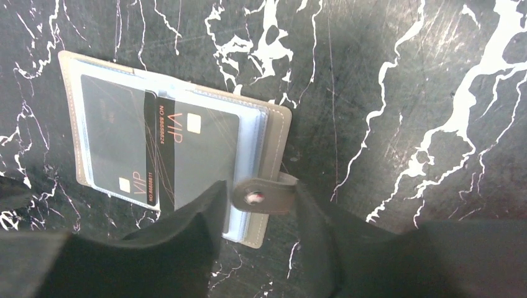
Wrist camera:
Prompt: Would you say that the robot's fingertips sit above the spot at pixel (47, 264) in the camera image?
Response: Yes

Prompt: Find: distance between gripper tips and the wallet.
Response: About 6.4 cm

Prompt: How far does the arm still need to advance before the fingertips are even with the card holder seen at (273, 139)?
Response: About 2.3 cm

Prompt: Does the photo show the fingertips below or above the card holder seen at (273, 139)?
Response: Below

